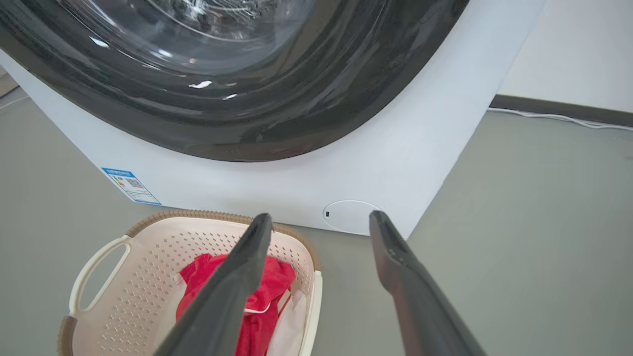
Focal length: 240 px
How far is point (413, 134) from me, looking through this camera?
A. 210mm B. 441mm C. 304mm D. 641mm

C

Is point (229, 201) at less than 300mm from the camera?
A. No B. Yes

A

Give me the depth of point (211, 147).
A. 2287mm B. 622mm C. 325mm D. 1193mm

C

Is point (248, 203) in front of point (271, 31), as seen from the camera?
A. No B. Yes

A

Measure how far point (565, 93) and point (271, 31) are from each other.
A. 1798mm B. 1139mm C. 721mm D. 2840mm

B

